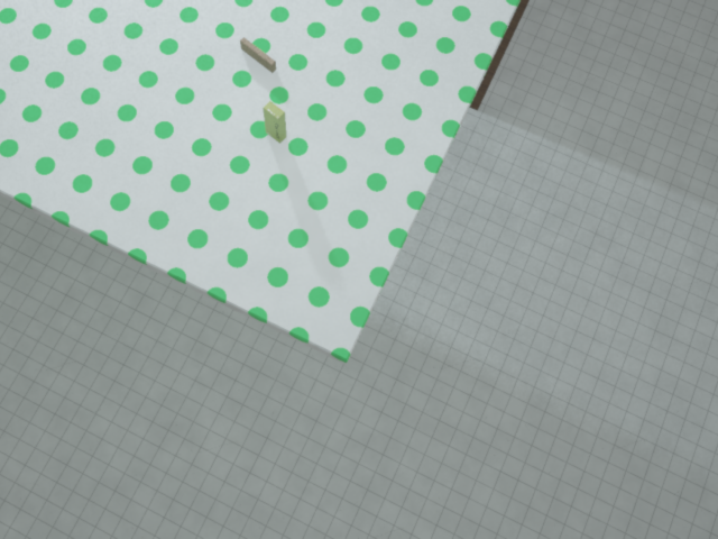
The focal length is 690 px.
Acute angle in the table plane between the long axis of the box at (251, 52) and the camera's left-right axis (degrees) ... 40°
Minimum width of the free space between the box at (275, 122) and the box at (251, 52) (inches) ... 2.8 in
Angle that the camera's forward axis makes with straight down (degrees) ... 17°
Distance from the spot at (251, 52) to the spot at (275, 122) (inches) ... 4.8 in
